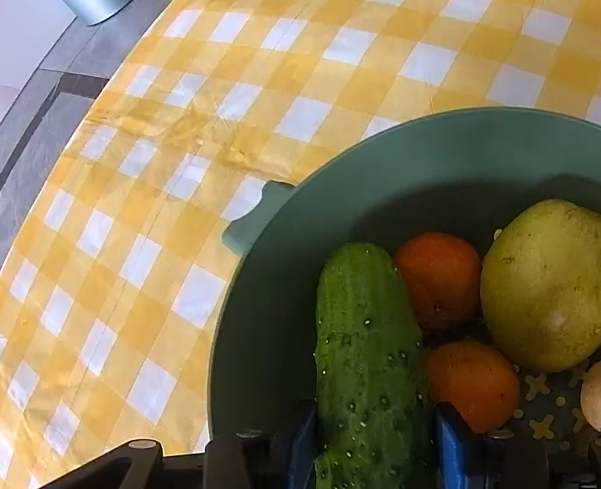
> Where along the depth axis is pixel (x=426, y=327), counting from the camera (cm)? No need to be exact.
Maybe 20 cm.
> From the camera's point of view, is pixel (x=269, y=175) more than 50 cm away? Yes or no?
no
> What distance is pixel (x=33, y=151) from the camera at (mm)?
It's about 1167 mm away.
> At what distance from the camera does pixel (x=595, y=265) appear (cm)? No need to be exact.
15 cm or so.
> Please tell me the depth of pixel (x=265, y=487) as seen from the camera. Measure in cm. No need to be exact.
That's 10 cm.
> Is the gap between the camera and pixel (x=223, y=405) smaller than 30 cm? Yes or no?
yes
